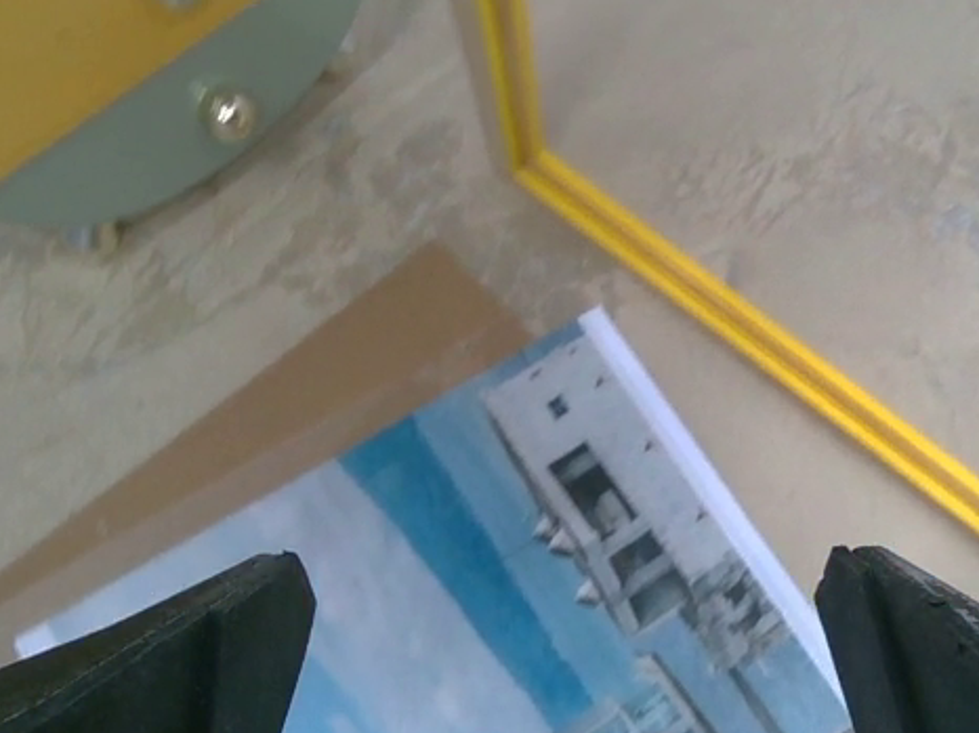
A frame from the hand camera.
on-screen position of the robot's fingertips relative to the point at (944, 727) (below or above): Above
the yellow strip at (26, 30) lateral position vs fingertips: Left 19.4 cm
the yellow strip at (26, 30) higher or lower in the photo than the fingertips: Higher
